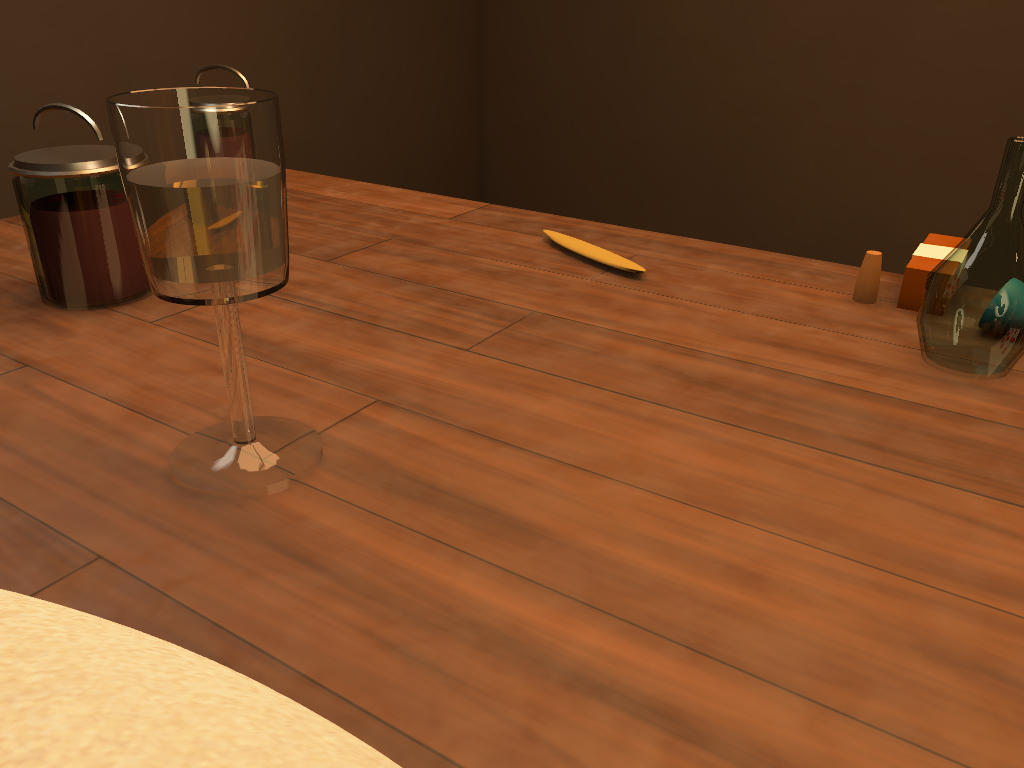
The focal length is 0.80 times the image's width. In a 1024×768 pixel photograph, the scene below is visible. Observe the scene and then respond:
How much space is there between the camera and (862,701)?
0.418 metres

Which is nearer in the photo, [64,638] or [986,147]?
[64,638]

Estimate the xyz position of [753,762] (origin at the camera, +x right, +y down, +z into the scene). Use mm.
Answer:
(113, 177, 384)

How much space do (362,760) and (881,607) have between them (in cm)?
33.4

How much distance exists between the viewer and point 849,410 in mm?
706

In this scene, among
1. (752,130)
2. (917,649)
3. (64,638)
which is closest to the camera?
(64,638)

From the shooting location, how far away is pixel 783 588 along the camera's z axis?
49.6 centimetres

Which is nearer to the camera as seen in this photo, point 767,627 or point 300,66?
point 767,627

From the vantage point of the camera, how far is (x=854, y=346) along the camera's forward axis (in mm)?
832

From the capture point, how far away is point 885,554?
52.7cm

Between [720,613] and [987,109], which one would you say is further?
[987,109]

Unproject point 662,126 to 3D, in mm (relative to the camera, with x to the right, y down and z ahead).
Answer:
(570, -974, 3113)

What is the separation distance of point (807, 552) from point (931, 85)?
8.454ft

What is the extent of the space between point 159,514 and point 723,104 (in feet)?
9.270

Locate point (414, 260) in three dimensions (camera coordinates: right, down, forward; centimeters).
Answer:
(-12.7, -16.0, 106.9)

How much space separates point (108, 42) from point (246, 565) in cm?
207.0

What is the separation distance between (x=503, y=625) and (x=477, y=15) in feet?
10.859

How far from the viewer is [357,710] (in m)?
0.408

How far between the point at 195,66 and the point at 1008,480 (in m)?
2.347

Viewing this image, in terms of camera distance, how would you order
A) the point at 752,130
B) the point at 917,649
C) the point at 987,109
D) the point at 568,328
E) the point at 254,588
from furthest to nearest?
the point at 752,130 → the point at 987,109 → the point at 568,328 → the point at 254,588 → the point at 917,649

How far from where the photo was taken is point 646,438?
2.157ft

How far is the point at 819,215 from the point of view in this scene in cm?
291.9

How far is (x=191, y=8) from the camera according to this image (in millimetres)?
2277
